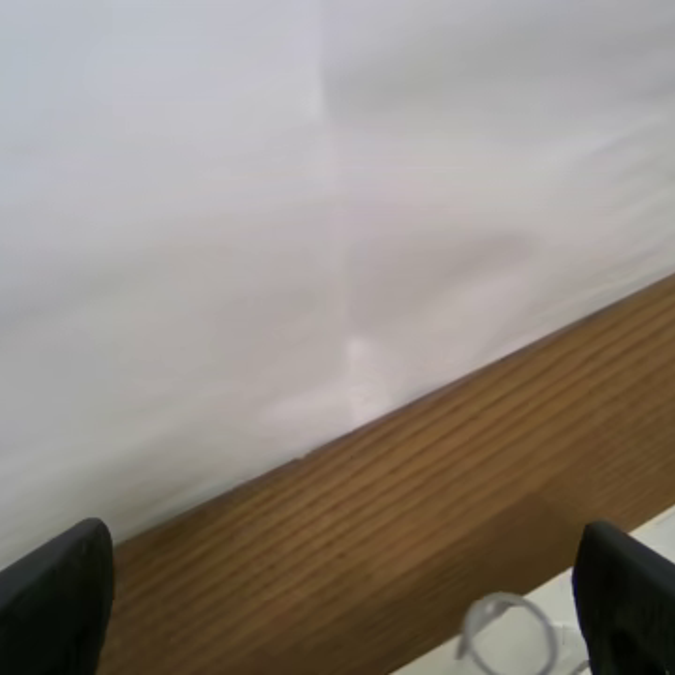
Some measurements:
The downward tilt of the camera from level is 40°.
